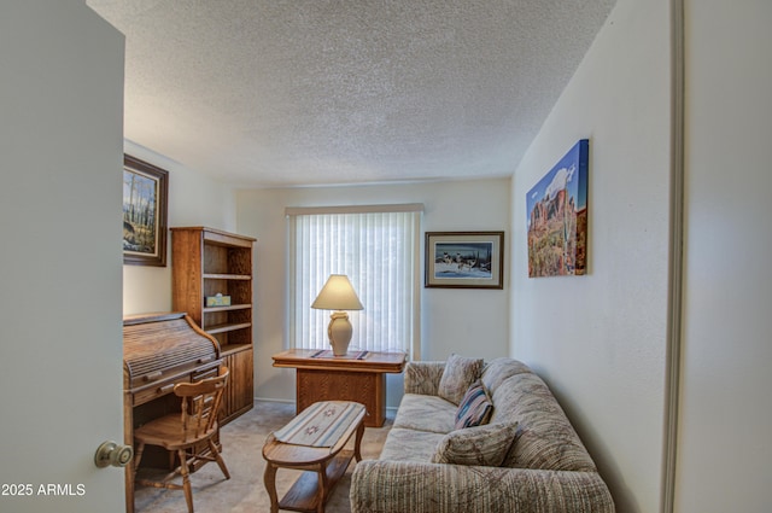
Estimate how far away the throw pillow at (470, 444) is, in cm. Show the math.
Edges: (431, 461), (519, 425)
Physical size: about 37.7 cm
Size in the image = sqrt((519 - 431)^2 + (461 - 425)^2) = 95 px
Focal length: about 350 px
Distance = focal length * physical size / size in the image = 350 * 37.7 / 95 = 138.9 cm
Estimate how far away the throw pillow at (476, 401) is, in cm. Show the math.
Edges: (480, 379), (464, 428)
Physical size: about 31.2 cm
Size in the image = sqrt((480 - 464)^2 + (428 - 379)^2) = 52 px
Distance = focal length * physical size / size in the image = 350 * 31.2 / 52 = 210.0 cm
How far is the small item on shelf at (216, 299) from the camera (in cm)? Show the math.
Edges: (205, 300), (231, 299)
Physical size: about 25.3 cm
Size in the image = sqrt((231 - 205)^2 + (300 - 299)^2) = 26 px
Distance = focal length * physical size / size in the image = 350 * 25.3 / 26 = 340.6 cm
